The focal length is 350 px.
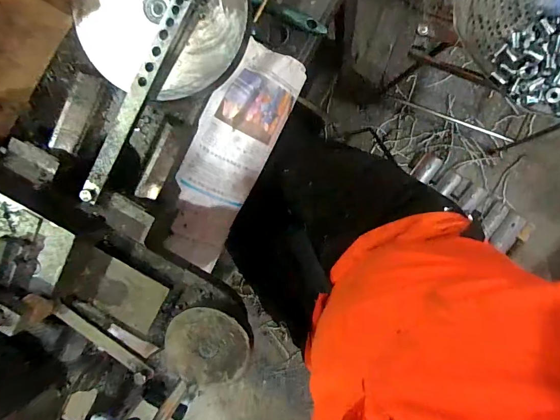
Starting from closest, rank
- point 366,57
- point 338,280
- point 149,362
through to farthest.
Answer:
point 149,362, point 338,280, point 366,57

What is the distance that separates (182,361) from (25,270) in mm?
197

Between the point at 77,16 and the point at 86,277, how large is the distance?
29.8 cm

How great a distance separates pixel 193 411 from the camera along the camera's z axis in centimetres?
147.4

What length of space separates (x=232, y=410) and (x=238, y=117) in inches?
53.78

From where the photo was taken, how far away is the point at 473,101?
1.098m

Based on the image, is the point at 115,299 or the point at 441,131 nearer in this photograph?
the point at 115,299

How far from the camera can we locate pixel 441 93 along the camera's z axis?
1.123 metres

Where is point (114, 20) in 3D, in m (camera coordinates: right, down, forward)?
(-0.181, -0.210, 0.407)

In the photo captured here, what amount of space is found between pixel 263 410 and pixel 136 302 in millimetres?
1207

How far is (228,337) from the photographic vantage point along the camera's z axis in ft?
1.342

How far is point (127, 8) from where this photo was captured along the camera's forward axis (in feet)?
1.321

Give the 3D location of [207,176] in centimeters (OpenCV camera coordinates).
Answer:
(-10.6, -4.9, 53.3)

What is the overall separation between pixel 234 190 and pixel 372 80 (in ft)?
2.820

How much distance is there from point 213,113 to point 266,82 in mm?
86

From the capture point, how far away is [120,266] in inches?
16.98

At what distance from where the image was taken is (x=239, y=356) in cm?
41.2

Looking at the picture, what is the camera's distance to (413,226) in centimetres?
48.9

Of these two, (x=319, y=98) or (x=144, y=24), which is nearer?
(x=144, y=24)

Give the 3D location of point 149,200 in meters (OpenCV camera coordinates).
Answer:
(-0.158, -0.011, 0.446)

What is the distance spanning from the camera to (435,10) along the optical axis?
0.547 meters

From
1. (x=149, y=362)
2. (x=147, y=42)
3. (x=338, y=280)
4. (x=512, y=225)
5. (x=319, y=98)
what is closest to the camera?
(x=147, y=42)

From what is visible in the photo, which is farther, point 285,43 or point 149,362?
point 285,43
